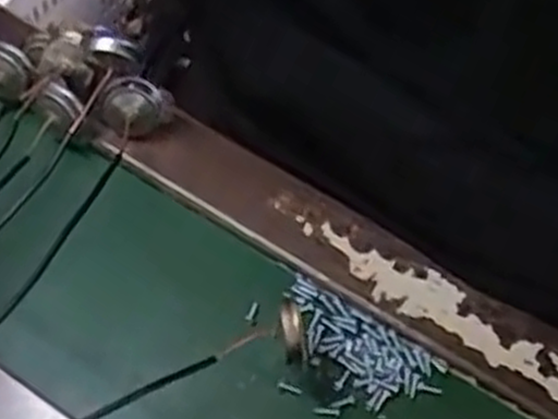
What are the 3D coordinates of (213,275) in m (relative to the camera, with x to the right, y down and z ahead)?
(-0.028, 0.028, 0.362)

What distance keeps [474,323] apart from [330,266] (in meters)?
0.062

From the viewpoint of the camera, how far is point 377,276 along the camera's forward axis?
35.9 centimetres

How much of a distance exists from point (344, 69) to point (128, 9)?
92.5 cm

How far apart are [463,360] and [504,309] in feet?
0.092

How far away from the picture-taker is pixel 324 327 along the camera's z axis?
34.8 centimetres

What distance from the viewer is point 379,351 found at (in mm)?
343

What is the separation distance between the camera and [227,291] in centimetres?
35.7

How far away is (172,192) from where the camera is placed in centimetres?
37.8

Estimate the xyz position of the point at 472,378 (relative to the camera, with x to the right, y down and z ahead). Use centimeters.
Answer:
(7.5, 6.6, 34.2)

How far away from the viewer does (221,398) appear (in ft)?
1.087

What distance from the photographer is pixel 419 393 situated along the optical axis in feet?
1.107

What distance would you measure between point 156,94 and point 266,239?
0.079 m

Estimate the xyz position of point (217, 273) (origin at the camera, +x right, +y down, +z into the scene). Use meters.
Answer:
(-0.026, 0.027, 0.363)

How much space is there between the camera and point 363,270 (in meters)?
0.360

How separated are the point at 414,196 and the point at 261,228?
2.64 inches

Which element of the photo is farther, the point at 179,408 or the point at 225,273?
the point at 225,273

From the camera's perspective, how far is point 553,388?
33.9 cm
